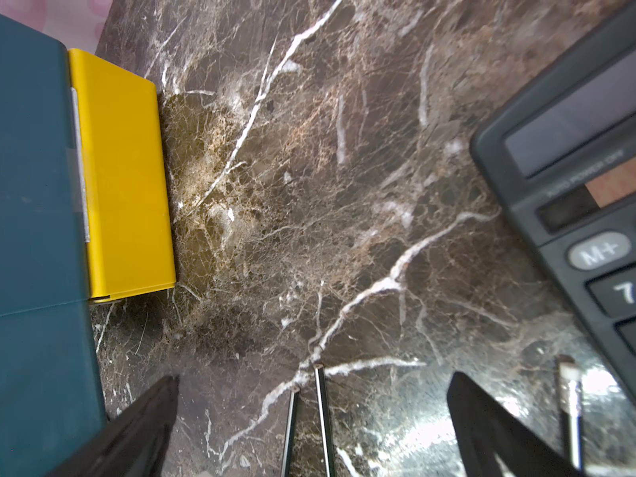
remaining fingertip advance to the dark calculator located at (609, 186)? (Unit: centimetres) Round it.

3 centimetres

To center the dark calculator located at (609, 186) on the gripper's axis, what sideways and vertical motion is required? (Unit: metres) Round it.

Right 0.11 metres, then up 0.06 metres

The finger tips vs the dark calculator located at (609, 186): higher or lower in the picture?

Lower

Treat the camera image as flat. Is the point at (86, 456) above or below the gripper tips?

Below

